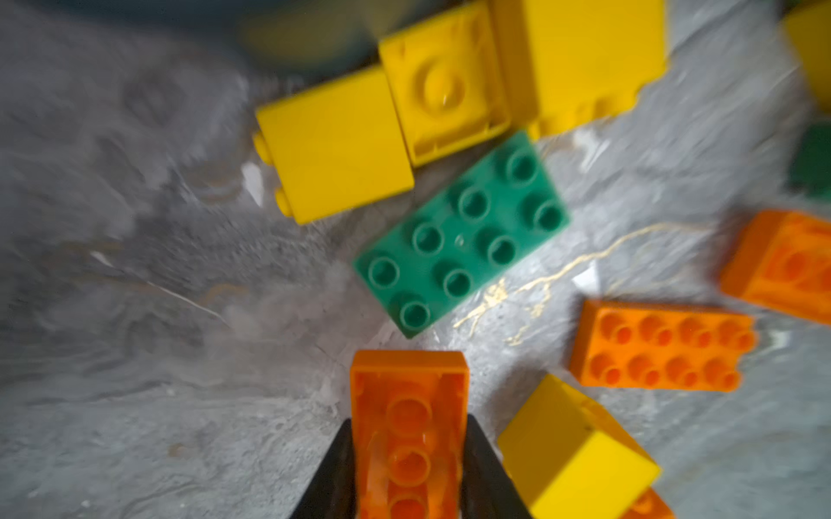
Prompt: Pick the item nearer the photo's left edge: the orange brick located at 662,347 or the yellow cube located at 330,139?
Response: The yellow cube.

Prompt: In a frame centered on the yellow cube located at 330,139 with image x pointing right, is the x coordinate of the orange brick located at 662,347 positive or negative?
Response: Positive.

